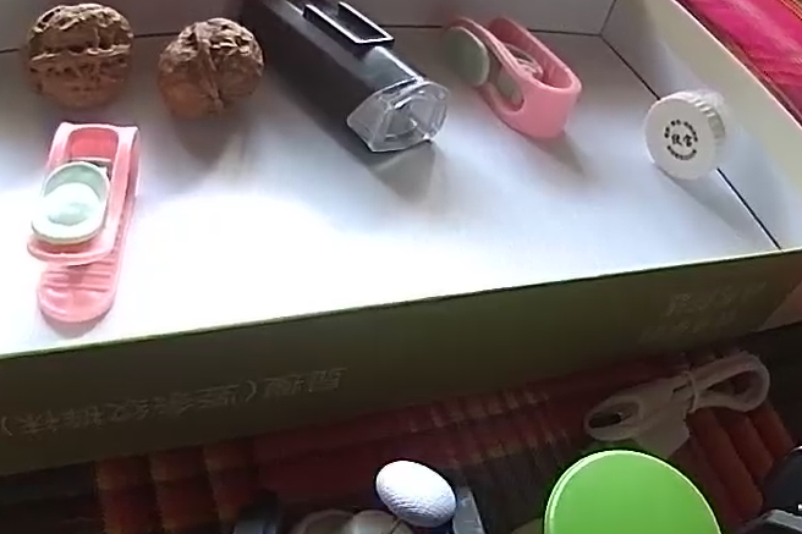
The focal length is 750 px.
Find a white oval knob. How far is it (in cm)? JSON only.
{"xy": [416, 489], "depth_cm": 10.6}
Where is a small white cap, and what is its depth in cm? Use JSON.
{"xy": [685, 132], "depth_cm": 20.7}
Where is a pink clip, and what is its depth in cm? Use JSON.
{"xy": [514, 73], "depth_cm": 21.3}
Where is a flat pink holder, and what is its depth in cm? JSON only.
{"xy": [82, 224], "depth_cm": 13.6}
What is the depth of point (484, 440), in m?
0.151
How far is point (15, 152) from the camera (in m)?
0.176
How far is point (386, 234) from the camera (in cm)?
18.1
